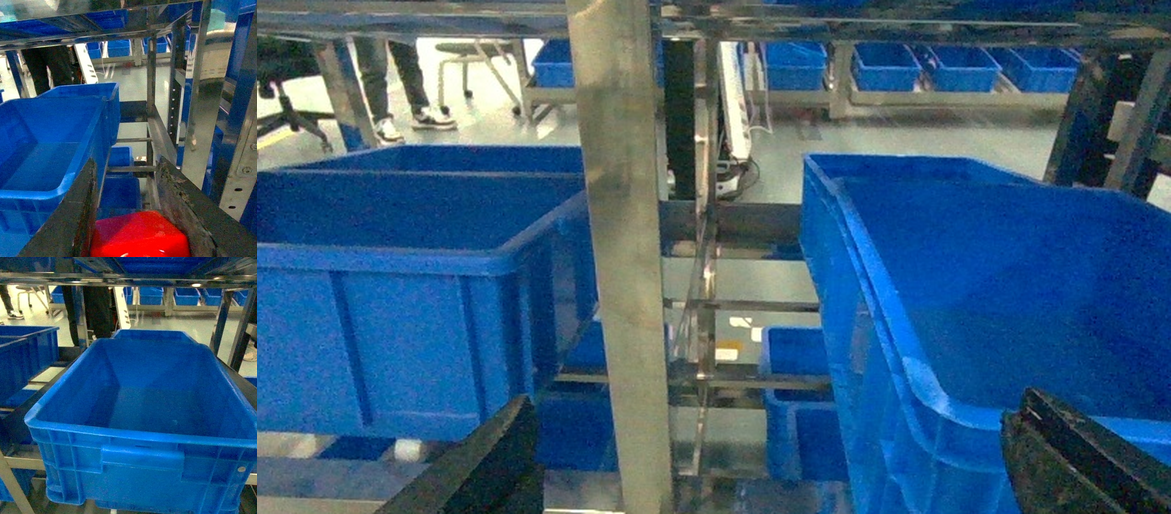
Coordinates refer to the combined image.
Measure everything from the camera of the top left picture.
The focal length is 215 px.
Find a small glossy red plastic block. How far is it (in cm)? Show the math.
Pixel: (140, 235)
Endpoints: (94, 233), (183, 233)
Size in the image = 183 - 94 = 89 px
True size: about 3.2 cm
Depth = focal length * true size / size in the image = 215 * 3.2 / 89 = 7.7 cm
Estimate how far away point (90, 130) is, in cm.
44.6
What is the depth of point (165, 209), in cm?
8.9
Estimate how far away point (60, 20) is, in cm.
33.9
